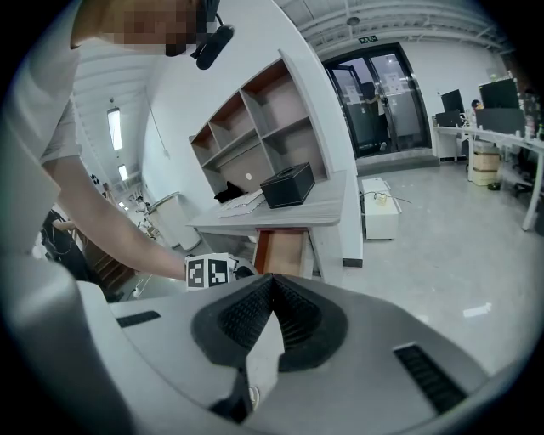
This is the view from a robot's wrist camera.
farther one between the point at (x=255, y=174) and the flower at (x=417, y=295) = flower not found
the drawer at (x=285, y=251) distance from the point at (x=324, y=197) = 9.1 inches
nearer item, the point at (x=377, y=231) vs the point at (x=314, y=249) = the point at (x=314, y=249)
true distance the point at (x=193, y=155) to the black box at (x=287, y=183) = 49.3 inches
